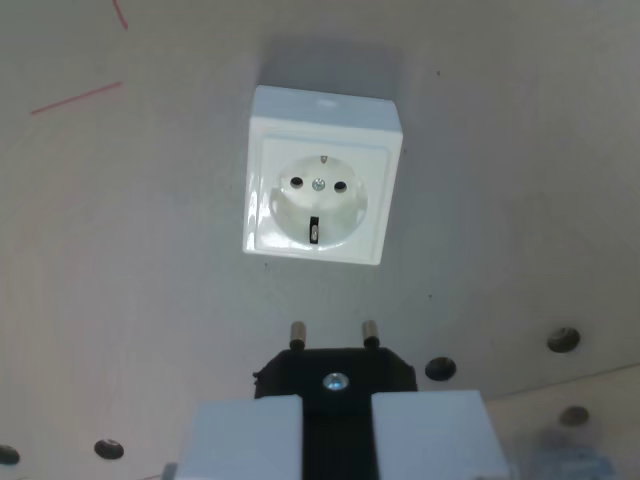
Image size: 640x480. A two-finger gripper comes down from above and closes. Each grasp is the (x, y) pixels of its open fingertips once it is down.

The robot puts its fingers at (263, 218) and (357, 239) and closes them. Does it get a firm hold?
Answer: No

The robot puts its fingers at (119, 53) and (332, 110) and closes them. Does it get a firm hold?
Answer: No

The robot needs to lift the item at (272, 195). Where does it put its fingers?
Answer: [[226, 161], [409, 180]]

